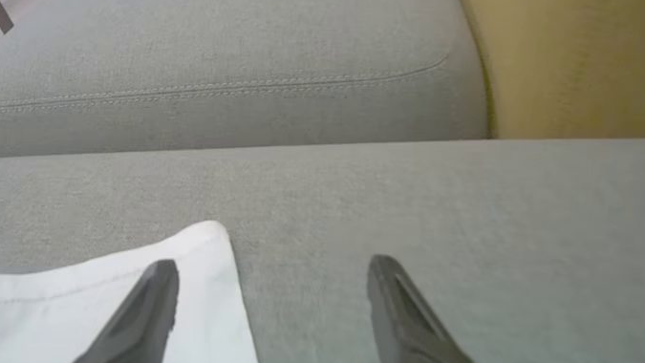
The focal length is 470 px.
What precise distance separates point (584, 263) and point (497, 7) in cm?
32.7

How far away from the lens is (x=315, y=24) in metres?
0.448

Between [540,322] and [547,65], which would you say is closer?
[540,322]

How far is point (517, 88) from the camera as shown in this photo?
16.26 inches

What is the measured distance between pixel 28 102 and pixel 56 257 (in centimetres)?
30.7

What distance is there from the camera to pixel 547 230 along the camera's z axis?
7.98 inches

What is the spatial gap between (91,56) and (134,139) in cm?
10.0

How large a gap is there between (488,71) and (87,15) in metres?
0.419

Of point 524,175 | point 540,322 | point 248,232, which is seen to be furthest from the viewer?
point 524,175

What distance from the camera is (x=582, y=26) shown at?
34.0 centimetres

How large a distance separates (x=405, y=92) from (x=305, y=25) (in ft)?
0.370

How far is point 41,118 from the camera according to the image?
0.437 metres

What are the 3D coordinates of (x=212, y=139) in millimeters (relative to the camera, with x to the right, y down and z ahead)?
(-100, -38, 426)

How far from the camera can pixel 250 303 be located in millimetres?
175

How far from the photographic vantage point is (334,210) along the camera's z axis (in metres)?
0.221

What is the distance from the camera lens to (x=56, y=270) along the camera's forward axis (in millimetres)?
193

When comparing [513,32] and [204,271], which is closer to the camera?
[204,271]

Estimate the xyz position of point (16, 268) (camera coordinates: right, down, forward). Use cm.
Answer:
(-14.1, 4.0, 19.9)

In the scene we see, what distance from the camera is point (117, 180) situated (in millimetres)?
262

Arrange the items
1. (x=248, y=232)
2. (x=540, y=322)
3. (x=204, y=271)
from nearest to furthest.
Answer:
1. (x=540, y=322)
2. (x=204, y=271)
3. (x=248, y=232)

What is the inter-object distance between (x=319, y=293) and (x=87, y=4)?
512 mm

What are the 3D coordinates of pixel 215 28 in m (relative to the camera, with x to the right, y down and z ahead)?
(-0.103, -0.145, 0.457)

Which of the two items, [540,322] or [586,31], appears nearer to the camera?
[540,322]
